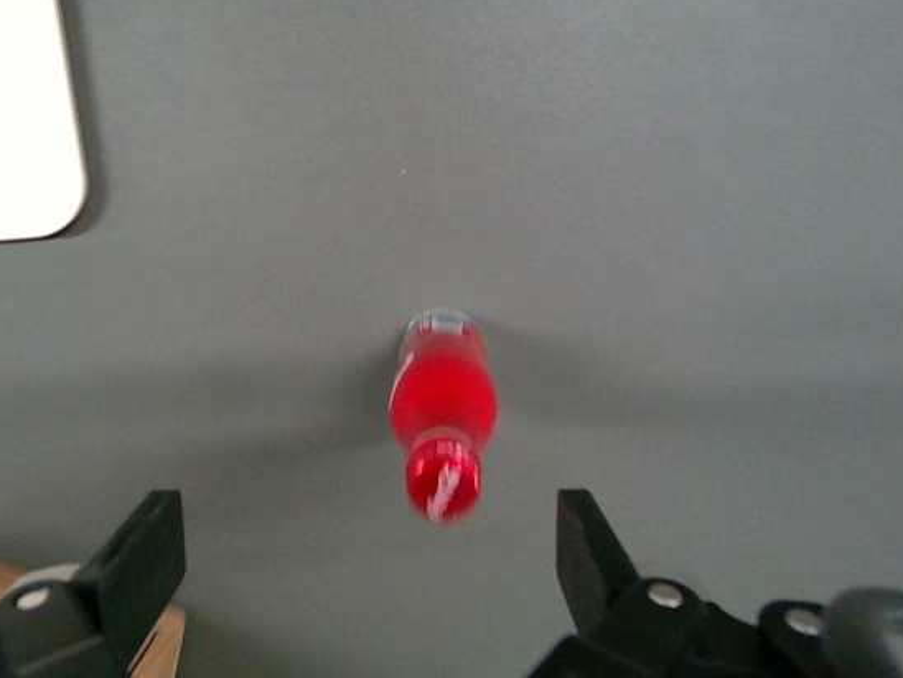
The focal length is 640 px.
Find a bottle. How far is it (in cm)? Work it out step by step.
Location: (445, 398)
Endpoints: (391, 415), (496, 415)
Size in pixels = 496 - 391 = 105 px
Physical size ≈ 4.6 cm
Distance from the camera = focal length · physical size / size in pixels = 640 · 4.6 / 105 = 28.0 cm
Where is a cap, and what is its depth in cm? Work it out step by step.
Location: (445, 470)
Endpoints: (444, 436), (444, 522)
Size in pixels = 522 - 436 = 86 px
Physical size ≈ 3.0 cm
Distance from the camera = focal length · physical size / size in pixels = 640 · 3.0 / 86 = 22.3 cm
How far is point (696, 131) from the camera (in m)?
0.38
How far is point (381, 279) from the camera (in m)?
0.40
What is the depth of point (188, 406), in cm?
41.8
